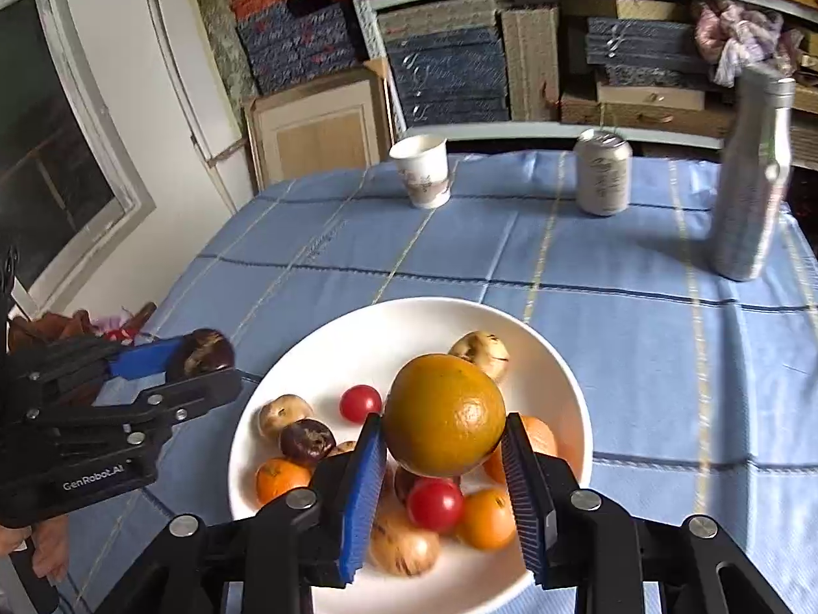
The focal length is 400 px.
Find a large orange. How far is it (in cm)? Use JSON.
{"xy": [445, 423], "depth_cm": 10.5}
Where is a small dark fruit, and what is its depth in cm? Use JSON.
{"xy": [307, 441], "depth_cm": 24.9}
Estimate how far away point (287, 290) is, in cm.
45.4
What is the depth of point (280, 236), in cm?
55.4
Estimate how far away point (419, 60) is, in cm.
113.0
